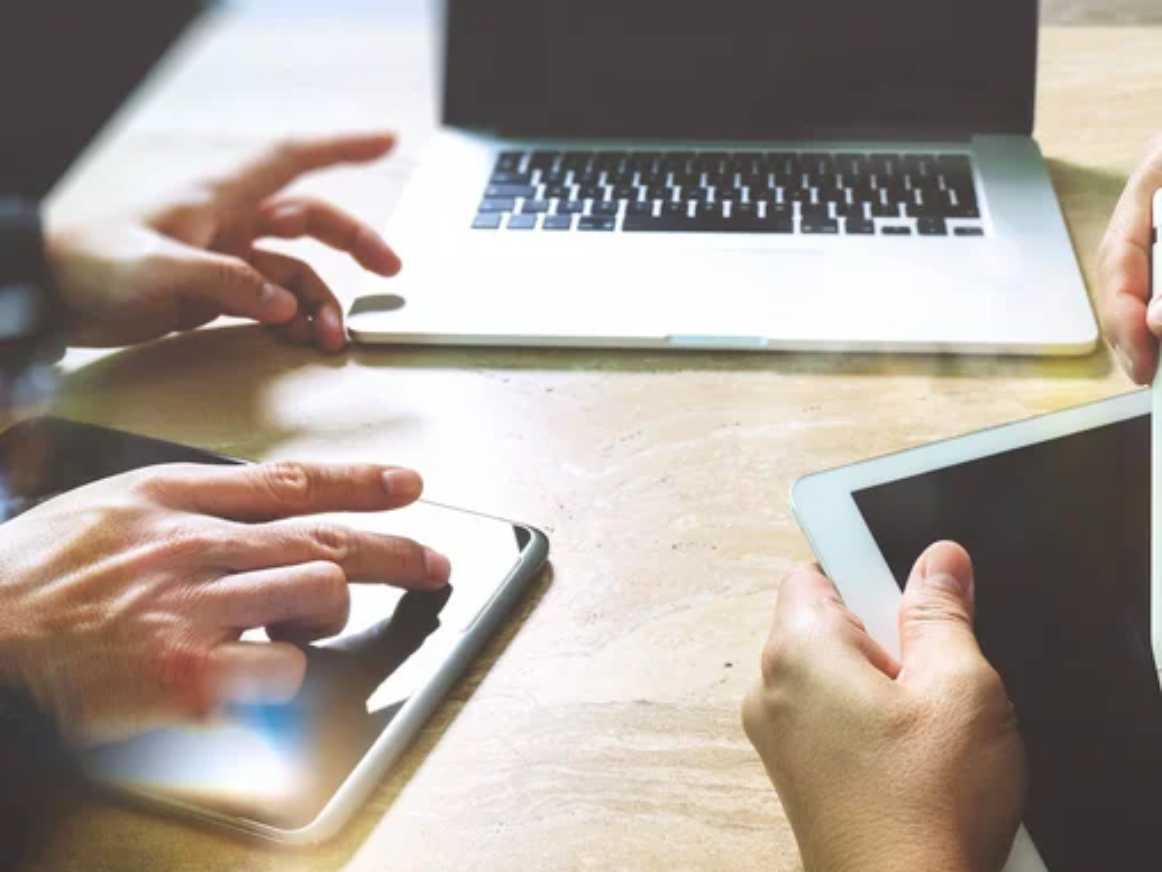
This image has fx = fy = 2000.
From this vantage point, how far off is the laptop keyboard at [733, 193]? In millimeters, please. 1004 mm
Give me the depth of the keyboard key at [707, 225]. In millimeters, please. 984 mm
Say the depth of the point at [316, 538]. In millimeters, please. 800 mm
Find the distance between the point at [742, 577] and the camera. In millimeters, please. 826 mm
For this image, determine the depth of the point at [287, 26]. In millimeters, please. 1211 mm
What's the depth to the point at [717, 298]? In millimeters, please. 945 mm
